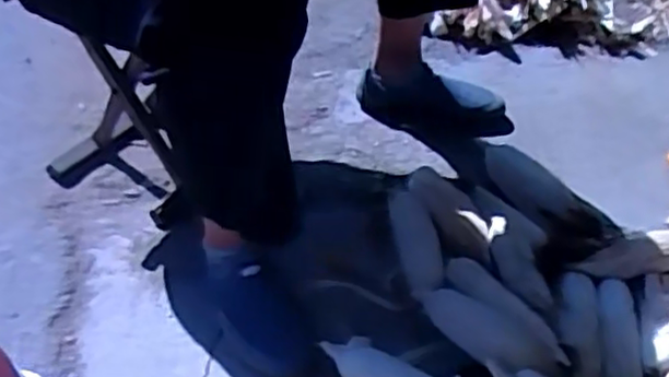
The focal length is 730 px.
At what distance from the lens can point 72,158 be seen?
124.5cm

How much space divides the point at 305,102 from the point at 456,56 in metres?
0.37

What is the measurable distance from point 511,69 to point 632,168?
1.095 ft

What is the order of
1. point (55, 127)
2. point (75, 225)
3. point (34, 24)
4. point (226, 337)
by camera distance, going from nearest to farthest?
point (226, 337), point (75, 225), point (55, 127), point (34, 24)

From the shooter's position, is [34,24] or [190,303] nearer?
[190,303]

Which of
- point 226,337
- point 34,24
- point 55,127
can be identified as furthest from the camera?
point 34,24

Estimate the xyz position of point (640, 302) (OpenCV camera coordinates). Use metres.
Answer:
(0.421, 0.157, 0.959)

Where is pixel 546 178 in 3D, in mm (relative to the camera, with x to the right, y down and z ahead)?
(346, -17, 1167)

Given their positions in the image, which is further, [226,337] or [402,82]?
[402,82]

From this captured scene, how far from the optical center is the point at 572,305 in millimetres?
963

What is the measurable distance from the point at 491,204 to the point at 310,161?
1.127ft

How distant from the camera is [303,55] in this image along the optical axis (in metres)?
1.48

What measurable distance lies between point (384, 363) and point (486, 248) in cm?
25.2

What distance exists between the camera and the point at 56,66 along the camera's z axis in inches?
54.55

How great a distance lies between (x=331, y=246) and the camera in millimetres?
1062

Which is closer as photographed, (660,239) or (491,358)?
(491,358)

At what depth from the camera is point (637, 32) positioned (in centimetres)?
163.2

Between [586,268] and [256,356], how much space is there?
0.47 metres

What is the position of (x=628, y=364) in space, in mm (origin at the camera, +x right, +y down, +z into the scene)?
(379, 228, 898)

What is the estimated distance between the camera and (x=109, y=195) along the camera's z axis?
1.20m

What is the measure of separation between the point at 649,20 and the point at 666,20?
0.126ft

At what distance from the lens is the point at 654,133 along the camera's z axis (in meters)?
1.36

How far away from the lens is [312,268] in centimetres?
102.7
